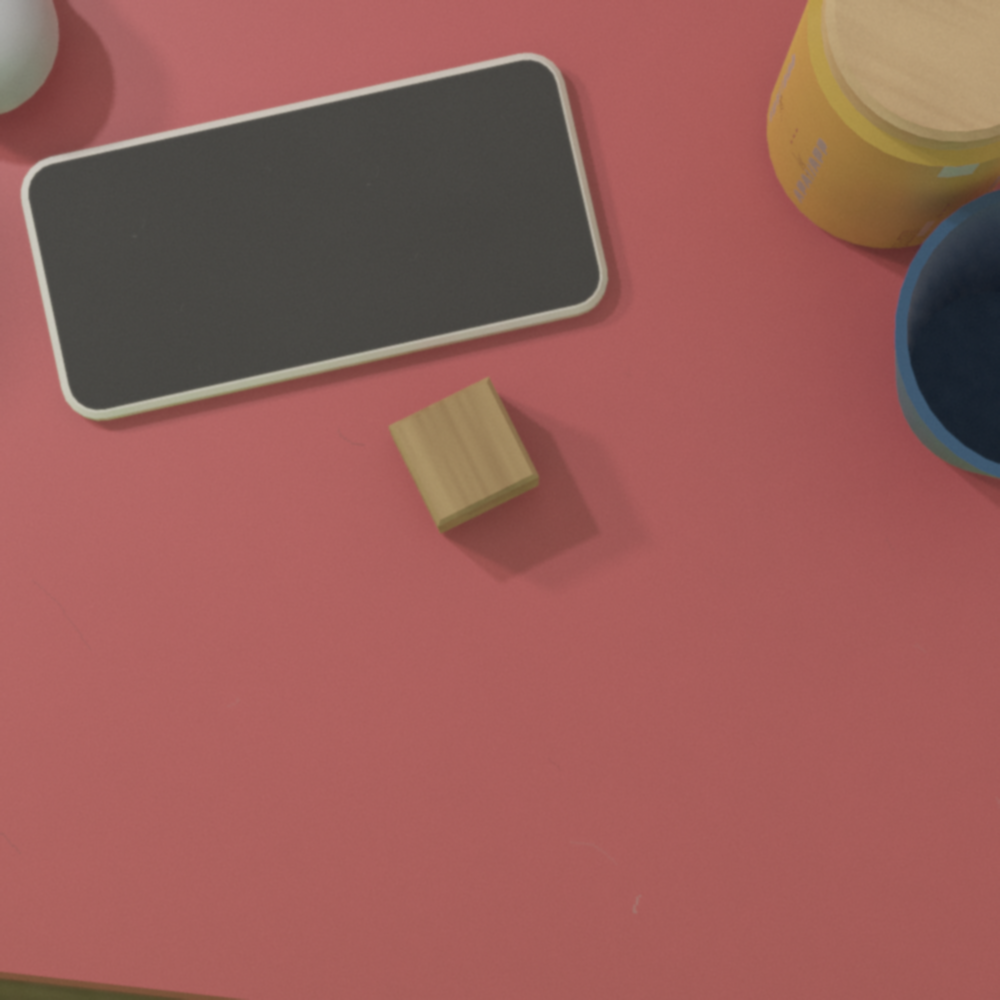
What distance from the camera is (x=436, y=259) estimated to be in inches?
35.97

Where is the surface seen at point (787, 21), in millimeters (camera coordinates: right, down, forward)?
(79, -131, 927)

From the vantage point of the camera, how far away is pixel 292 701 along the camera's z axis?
913mm

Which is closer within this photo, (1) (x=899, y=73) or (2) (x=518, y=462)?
(1) (x=899, y=73)

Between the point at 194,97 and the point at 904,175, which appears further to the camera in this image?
the point at 194,97

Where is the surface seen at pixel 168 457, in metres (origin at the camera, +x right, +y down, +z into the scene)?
(-0.090, -0.012, 0.918)

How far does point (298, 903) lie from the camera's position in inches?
35.76

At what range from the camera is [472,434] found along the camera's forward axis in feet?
2.92

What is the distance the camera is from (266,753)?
0.91 meters

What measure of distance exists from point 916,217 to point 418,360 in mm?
144

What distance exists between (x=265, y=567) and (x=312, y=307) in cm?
7.1

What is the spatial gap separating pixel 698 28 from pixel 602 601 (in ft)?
0.52

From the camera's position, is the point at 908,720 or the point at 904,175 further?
the point at 908,720

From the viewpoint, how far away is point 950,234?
83.0 cm

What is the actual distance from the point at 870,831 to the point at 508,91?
0.730ft

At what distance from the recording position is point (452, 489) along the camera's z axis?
0.89m

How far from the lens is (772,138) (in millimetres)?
905
